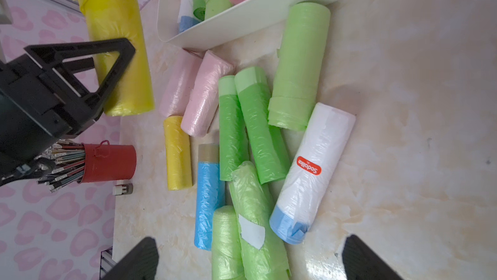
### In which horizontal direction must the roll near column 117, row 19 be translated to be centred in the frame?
right

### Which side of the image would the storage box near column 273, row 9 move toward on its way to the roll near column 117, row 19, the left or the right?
left

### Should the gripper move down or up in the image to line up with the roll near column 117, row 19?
up

